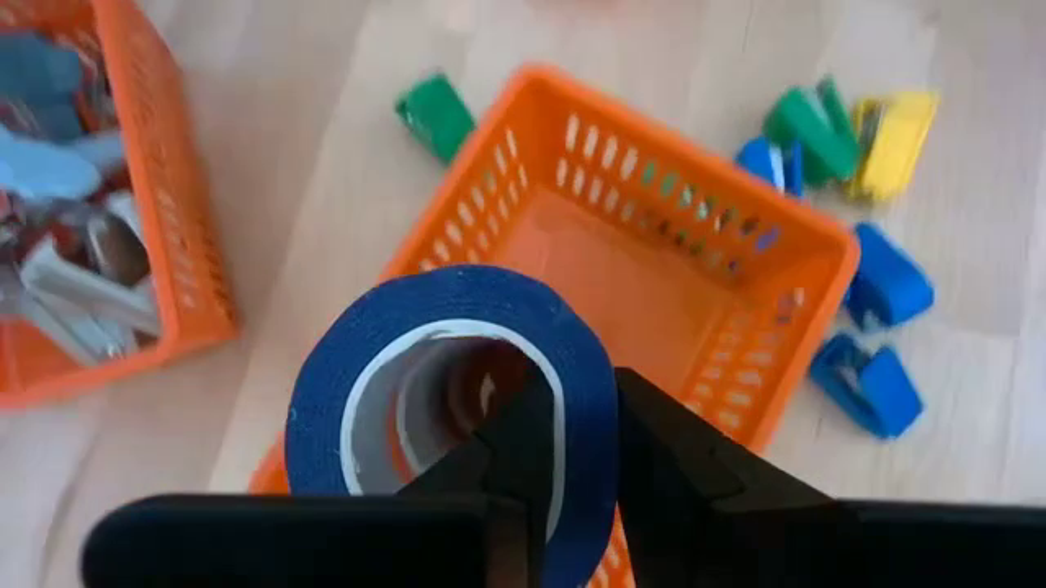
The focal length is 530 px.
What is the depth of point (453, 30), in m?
0.22
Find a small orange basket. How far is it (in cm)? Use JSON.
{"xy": [698, 267], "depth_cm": 20.0}
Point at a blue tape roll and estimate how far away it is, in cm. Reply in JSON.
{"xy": [463, 294], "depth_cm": 9.9}
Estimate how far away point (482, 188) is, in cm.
17.0
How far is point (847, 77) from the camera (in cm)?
21.5
